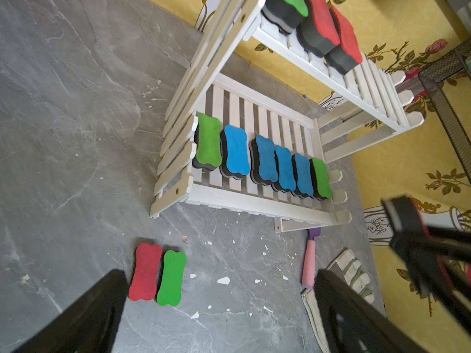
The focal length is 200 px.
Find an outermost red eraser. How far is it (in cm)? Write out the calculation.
Location: (149, 252)
Endpoints: (133, 270), (157, 274)
Size in the image = √((157 − 133)² + (274 − 270)²) = 24 px
Actual size ≈ 3.5 cm
Distance from the camera = focal length × actual size / size in the image = 200 × 3.5 / 24 = 29.2 cm
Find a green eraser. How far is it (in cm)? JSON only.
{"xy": [169, 294], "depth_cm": 30.3}
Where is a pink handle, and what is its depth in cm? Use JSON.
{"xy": [307, 282], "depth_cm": 44.5}
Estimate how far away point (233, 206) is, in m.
0.26
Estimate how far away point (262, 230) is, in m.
0.45
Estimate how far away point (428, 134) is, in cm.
65.7
